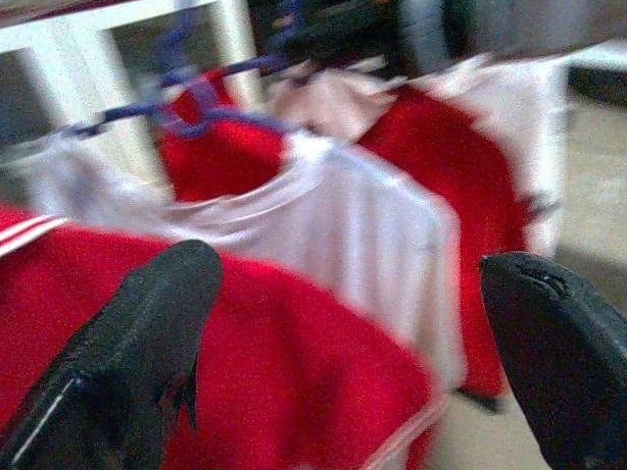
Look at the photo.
Work out how far pixel (x=136, y=365) is from the camera's viewpoint. Report lengths in cm.
about 6.2cm
If I'm looking through this camera, how far away is pixel (x=428, y=43), in cm?
about 21.0cm
Is pixel (x=561, y=38) in excess of 40cm from the lens?
no
Guess how far pixel (x=199, y=270) is from the lens. Report lengths in cm.
about 8.7cm
